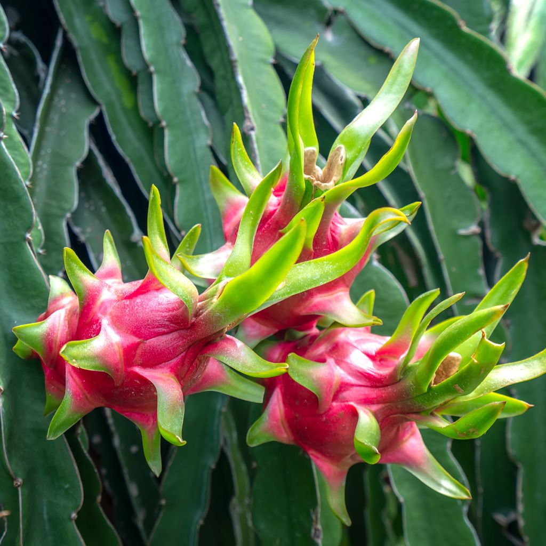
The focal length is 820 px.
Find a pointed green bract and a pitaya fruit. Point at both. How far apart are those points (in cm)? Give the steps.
Pointed green bract: pixel (294, 126), depth ≈ 44.1 cm
Pitaya fruit: pixel (153, 331), depth ≈ 43.7 cm
Offset in the image plane ≈ 13.4 cm
Depth offset = 44.1 − 43.7 = 0.4 cm
Distance = √(offset in the image plane² + depth offset²) = √(13.4² + 0.4²) = 13.4 cm
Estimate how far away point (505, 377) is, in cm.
45.5
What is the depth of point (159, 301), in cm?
44.5
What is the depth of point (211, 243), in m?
0.644
